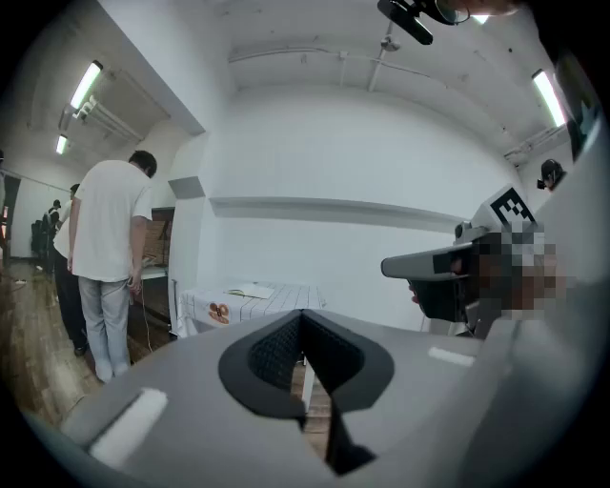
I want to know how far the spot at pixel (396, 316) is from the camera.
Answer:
I'd estimate 118.9 cm.
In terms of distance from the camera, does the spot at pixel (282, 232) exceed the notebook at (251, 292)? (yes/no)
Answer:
Yes
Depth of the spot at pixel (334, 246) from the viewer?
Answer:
126.2 cm.
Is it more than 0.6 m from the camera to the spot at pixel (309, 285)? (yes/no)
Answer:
Yes
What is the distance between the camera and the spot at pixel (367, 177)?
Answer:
113.4 cm from the camera.
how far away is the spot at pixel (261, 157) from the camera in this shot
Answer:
About 118.3 cm from the camera.
